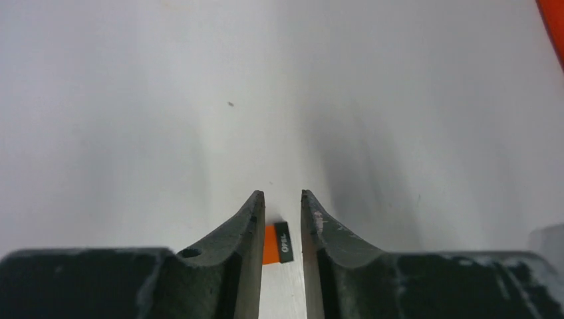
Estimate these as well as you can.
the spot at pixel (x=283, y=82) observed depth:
15 inches
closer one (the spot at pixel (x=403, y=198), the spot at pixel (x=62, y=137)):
the spot at pixel (x=62, y=137)
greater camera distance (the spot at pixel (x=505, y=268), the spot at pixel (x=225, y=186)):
the spot at pixel (x=225, y=186)
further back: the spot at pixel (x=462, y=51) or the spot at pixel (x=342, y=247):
the spot at pixel (x=462, y=51)
